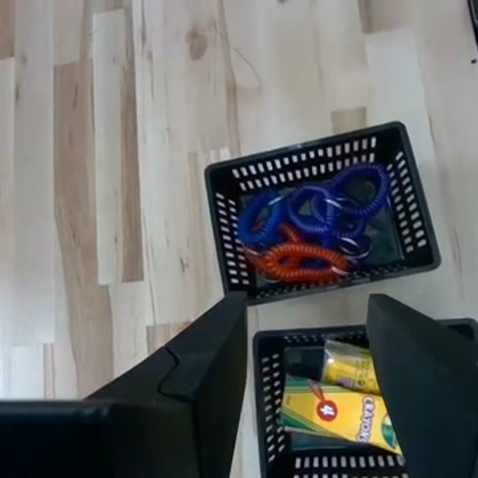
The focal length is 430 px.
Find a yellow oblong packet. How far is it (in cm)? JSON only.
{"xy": [329, 410], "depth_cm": 31.5}
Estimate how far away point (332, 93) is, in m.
0.389
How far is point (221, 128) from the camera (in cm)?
40.0
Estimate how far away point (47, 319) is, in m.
0.395
